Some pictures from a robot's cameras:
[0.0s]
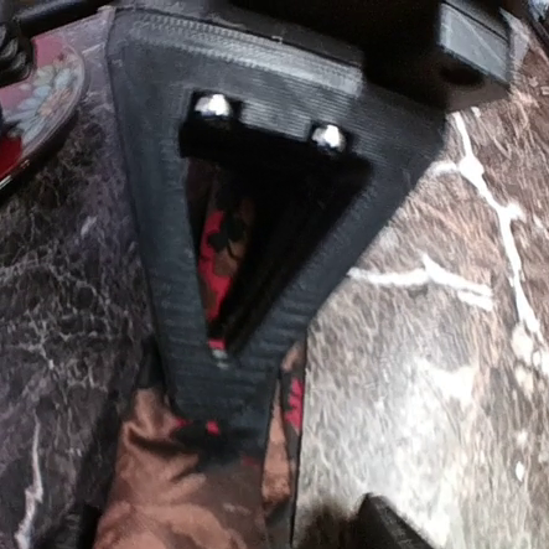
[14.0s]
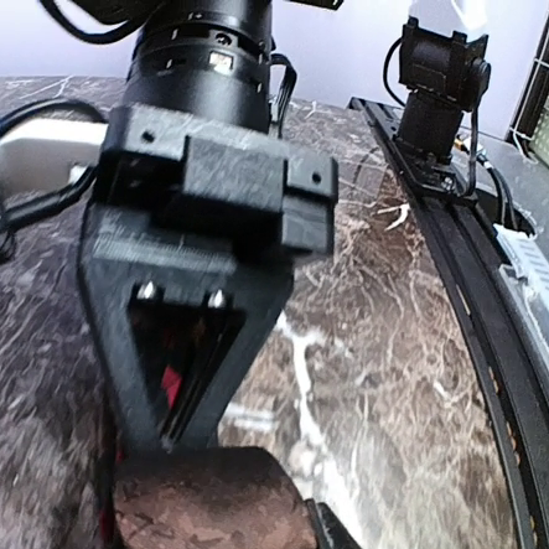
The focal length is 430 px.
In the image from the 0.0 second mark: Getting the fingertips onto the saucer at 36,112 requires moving 9 centimeters to the left, 10 centimeters up and 12 centimeters forward.
